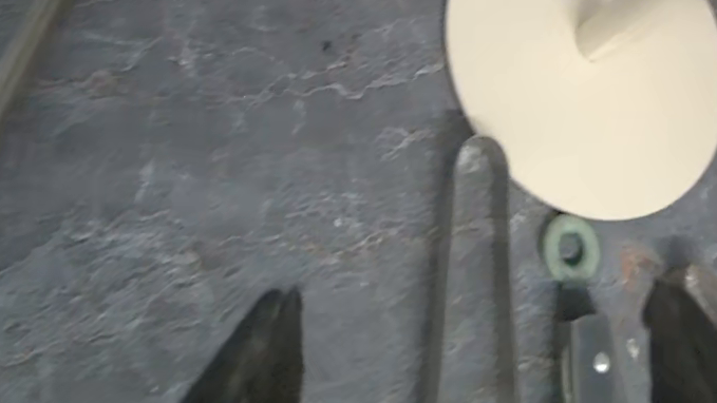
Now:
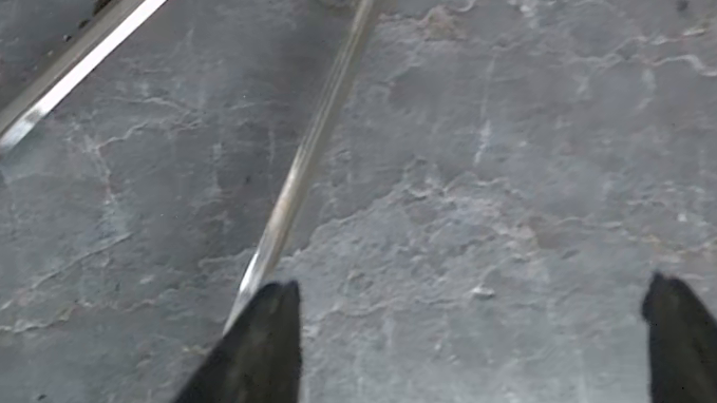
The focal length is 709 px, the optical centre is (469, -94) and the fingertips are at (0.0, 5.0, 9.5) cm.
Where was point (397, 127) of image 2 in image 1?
[59, 179]
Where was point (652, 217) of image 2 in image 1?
[309, 226]
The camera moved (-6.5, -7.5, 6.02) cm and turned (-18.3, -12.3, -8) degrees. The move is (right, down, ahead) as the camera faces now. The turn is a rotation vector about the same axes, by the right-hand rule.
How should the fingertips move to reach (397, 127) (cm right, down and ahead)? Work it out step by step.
Match in image 1: (59, 179)
Lens distortion: small
With the camera's turn undone = (59, 179) rotated by (18.3, 12.3, 8) degrees = (244, -113)
Shift in y = -113 − 127 = -240 px
Pixels from centre = -113 − (-94) = -19 px
Depth = (focal length × move down − pixels from centre × move ahead) / shift = (709 × (-7.5) − (-19) × 6.02) / (-240) = (-5317.5 − (-114.38)) / (-240) = -5203.12 / (-240) = 21.7 cm
Right of the camera ≈ -2.2 cm
Down from the camera ≈ 6.3 cm
From the fingertips = (right, down, depth) − fingertips = (-2.2, 6.3, 21.7) − (0.0, 5.0, 9.5) = (-2.2, 1.3, 12.2) cm
Between the fingers? no
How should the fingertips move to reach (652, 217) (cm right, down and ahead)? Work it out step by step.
Match in image 1: (309, 226)
Lens distortion: small
With the camera's turn undone = (309, 226) rotated by (18.3, 12.3, 8) degrees = (448, -37)
Shift in y = -37 − 217 = -254 px
Pixels from centre = -37 − (-94) = 57 px
Depth = (focal length × move down − pixels from centre × move ahead) / shift = (709 × (-7.5) − 57 × 6.02) / (-254) = (-5317.5 − 343.14) / (-254) = -5660.64 / (-254) = 22.3 cm
Right of the camera ≈ 5.7 cm
Down from the camera ≈ 9.2 cm
From the fingertips = (right, down, depth) − fingertips = (5.7, 9.2, 22.3) − (0.0, 5.0, 9.5) = (5.7, 4.2, 12.8) cm
Between the fingers? no
